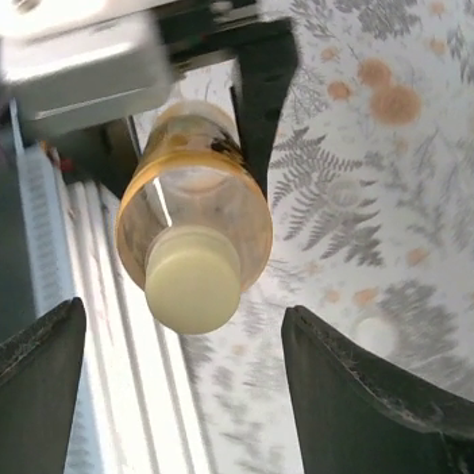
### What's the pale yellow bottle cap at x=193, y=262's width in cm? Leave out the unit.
2.8

